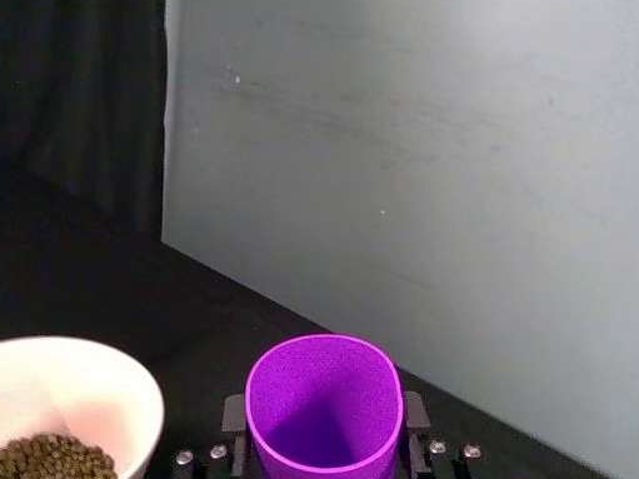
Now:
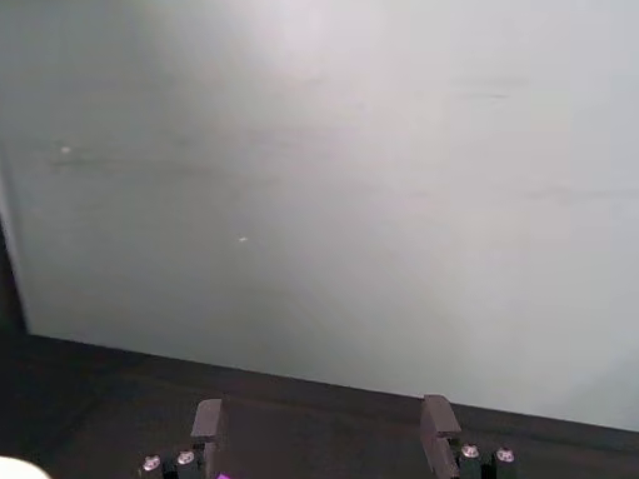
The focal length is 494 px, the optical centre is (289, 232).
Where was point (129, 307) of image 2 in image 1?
[254, 244]
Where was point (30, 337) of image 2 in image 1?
[162, 245]
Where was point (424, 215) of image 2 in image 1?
[595, 243]
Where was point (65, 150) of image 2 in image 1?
[236, 80]
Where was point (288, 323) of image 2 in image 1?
[403, 309]
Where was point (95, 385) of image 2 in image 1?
[212, 311]
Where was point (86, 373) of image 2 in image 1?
[207, 296]
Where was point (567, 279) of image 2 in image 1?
out of view
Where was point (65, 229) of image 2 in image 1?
[216, 155]
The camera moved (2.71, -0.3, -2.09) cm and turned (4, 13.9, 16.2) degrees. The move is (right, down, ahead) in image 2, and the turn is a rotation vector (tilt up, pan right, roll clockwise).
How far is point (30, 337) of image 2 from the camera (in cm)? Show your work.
Match in image 1: (162, 245)
Lens distortion: small
Corrected for the turn = (162, 245) rotated by (-4, -13.9, -16.2) degrees = (38, 339)
Parallax in x = 38 - 30 = 8 px, too small to triangulate
Estimated depth ≈ 56.7 cm
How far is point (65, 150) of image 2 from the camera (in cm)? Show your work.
Match in image 1: (236, 80)
Lens distortion: small
Corrected for the turn = (236, 80) rotated by (-4, -13.9, -16.2) degrees = (74, 147)
Parallax in x = 74 - 65 = 9 px, too small to triangulate
Estimated depth ≈ 83.4 cm
